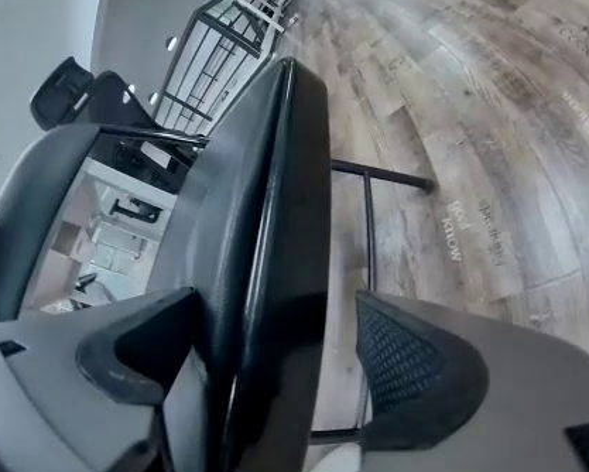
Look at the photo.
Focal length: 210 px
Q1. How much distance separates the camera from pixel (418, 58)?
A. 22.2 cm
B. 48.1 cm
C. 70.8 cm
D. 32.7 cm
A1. B. 48.1 cm

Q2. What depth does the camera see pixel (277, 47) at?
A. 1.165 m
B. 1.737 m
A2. B. 1.737 m

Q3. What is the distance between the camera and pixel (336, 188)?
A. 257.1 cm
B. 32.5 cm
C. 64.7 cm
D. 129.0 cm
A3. C. 64.7 cm

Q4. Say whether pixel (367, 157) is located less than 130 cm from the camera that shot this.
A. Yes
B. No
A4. A. Yes

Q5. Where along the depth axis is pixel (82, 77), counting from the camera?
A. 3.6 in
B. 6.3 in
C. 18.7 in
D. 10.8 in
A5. C. 18.7 in

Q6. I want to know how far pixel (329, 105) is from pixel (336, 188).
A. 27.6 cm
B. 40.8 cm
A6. B. 40.8 cm

